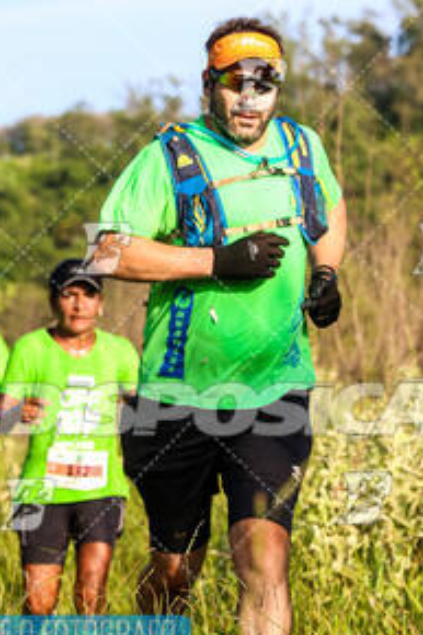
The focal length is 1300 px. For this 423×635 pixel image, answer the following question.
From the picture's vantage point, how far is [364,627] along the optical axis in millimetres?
4103

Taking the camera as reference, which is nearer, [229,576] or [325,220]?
[325,220]

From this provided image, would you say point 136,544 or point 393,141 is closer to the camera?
point 136,544

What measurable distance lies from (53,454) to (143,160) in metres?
1.91

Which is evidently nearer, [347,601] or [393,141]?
[347,601]

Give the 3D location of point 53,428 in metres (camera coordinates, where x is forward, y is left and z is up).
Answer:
(5.57, 0.67, -0.47)

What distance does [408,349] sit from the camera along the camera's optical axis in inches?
345

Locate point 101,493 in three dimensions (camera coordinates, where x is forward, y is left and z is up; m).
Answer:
(5.50, 0.46, -0.74)

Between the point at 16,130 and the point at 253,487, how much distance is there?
32.2m

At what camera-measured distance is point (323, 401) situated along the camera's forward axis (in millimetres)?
6629

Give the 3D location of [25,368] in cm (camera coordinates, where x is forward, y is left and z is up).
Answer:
(567, 81, -22)

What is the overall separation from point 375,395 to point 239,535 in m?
2.99

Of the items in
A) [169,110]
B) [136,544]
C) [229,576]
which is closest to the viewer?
[229,576]

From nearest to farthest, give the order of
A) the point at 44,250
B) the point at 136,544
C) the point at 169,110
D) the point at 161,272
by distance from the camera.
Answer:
the point at 161,272
the point at 136,544
the point at 169,110
the point at 44,250

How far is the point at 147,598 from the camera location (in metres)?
4.43

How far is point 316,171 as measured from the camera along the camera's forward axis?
165 inches

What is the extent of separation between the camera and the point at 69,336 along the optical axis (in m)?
5.75

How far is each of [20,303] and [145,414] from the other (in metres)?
13.7

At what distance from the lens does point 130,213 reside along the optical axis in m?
3.93

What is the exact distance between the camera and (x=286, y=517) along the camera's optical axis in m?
3.88

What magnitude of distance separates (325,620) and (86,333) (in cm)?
216

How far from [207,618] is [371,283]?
484cm

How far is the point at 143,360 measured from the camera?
4.15m
